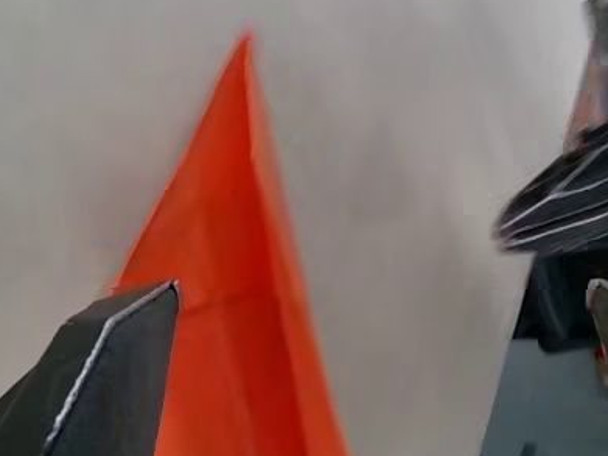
Q1. What is the depth value of the point at (436, 226)? Tell me briefly.
A1. Roughly 25.7 centimeters.

Q2. When you look at this picture and think about how far things are from the camera, which would you say is nearer, the point at (436, 366) or the point at (490, 101)? Tell me briefly.
A2. The point at (436, 366) sits closer.

Q3. The point at (248, 78) — depth? Tell me briefly.
A3. The point at (248, 78) sits about 18.2 centimeters away.

Q4. How far does the point at (490, 101) sit from the point at (420, 137)? Tell me briefly.
A4. Just about 9.1 centimeters.

Q5. What's the camera depth reading for the point at (443, 453)? Tell me briefly.
A5. 23.0 centimeters from the camera.

Q6. how far away is the point at (422, 125) from the camera in this shot
Tell me briefly.
A6. The camera is 26.4 centimeters from the point at (422, 125).

Q7. Checking: how far is the point at (436, 366) from the point at (443, 453)? Tell me briefly.
A7. Somewhere around 3.4 centimeters.

Q8. distance from camera to the point at (420, 137)? Tell me briefly.
A8. The depth is 26.0 centimeters.

